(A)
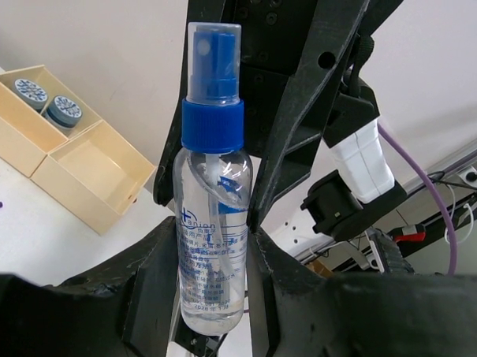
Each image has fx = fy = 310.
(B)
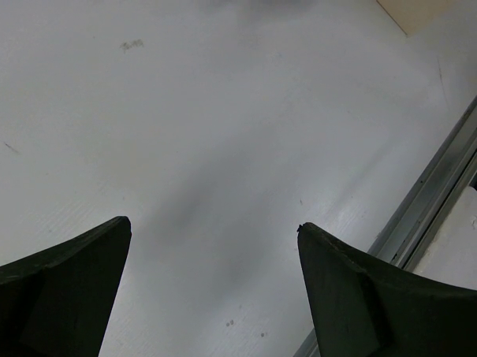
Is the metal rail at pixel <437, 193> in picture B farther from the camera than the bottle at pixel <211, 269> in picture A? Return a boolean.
True
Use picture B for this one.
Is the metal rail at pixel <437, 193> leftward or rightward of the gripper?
Right.
